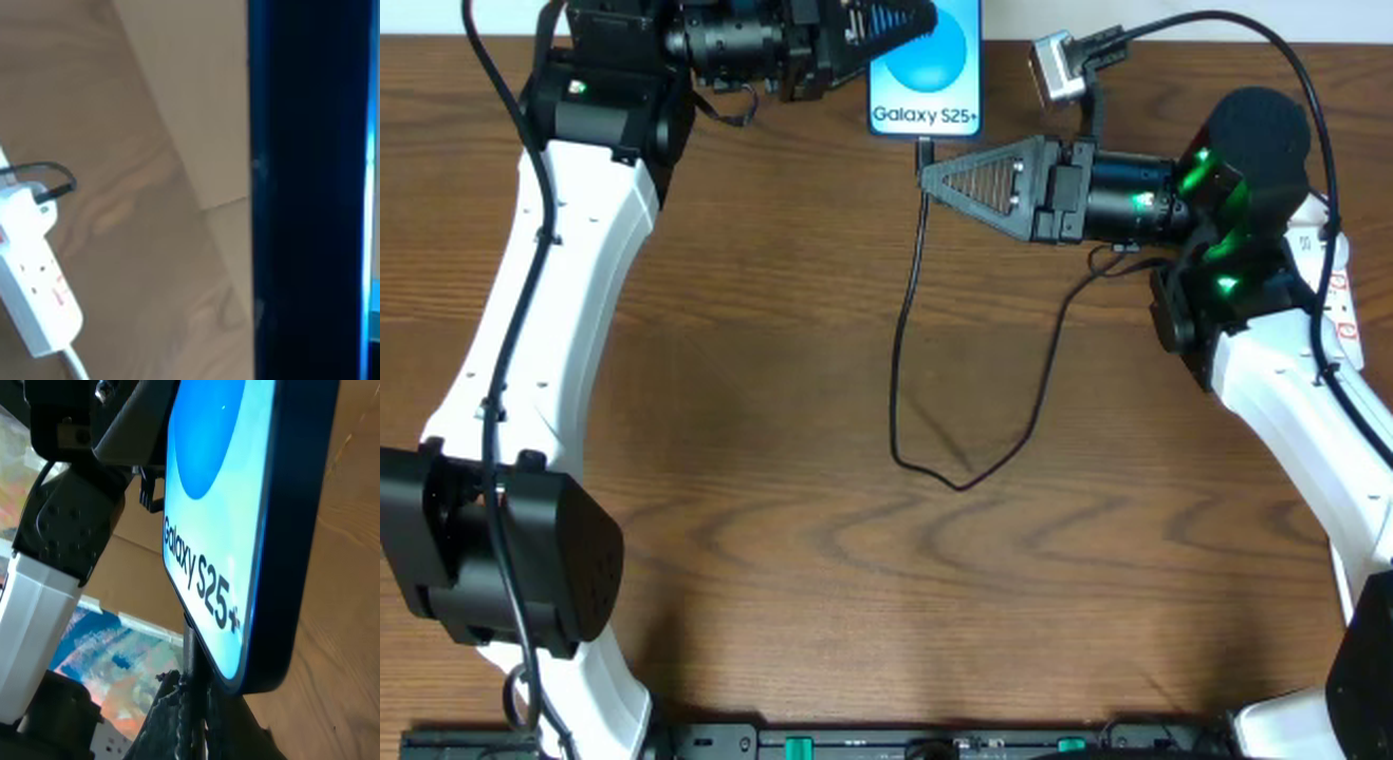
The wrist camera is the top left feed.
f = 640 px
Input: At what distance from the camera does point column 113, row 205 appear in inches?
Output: I'd say 31.5 in.
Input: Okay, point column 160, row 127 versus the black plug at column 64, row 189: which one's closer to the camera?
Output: The black plug at column 64, row 189 is in front.
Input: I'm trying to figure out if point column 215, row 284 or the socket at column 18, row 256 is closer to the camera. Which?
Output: That would be the socket at column 18, row 256.
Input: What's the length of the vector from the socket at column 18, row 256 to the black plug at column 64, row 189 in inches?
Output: ~2.7 in
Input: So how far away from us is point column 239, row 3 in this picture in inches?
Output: Its depth is about 34.8 in.
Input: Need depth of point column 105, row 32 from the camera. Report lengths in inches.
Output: 36.2 in from the camera.
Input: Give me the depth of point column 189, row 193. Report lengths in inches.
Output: Its depth is about 38.9 in.
